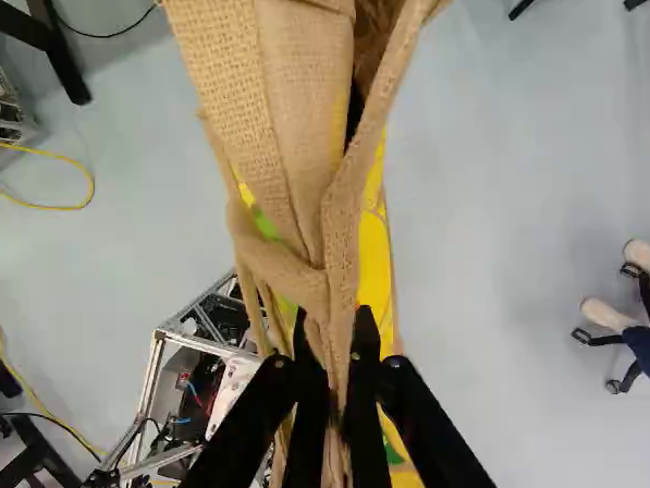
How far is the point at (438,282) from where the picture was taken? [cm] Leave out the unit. 116.2
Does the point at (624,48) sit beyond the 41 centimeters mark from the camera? yes
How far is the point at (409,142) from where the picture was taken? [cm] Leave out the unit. 105.6
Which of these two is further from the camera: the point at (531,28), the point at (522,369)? point at (522,369)
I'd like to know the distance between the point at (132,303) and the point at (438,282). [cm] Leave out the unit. 138.3
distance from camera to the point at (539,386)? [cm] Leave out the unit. 126.3
